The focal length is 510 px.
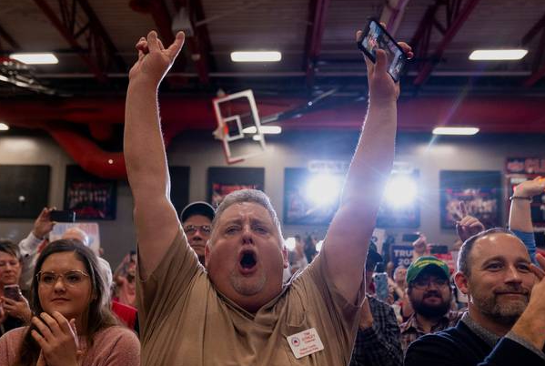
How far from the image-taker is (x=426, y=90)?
26.2 feet

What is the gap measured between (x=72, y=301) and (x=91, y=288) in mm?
103

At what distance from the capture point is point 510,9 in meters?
6.84

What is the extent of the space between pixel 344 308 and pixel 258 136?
5968 mm

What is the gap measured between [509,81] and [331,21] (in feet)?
10.6

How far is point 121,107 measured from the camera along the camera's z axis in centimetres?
800

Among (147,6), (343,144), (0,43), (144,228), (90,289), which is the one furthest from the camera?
(343,144)

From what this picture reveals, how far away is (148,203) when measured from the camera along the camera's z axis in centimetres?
144

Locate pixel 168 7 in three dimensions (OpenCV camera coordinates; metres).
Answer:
(-1.44, -2.43, 7.01)

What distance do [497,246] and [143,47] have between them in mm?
1432

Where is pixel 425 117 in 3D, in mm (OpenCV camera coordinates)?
(2359, -1004, 7833)

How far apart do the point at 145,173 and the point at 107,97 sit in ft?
23.3

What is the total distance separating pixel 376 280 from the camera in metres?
3.68

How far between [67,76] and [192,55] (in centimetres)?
242

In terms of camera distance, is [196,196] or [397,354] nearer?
[397,354]

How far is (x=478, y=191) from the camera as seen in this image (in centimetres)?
873

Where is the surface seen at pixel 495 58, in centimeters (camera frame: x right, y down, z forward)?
(322, -179, 732)

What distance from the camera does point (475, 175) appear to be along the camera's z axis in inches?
347

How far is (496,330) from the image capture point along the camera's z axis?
177 centimetres

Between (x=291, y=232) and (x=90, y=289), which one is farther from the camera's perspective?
(x=291, y=232)

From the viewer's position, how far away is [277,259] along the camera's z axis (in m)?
1.54

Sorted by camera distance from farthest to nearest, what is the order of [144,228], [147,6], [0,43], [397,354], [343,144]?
[343,144] → [0,43] → [147,6] → [397,354] → [144,228]

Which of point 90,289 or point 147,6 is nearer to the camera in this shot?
point 90,289
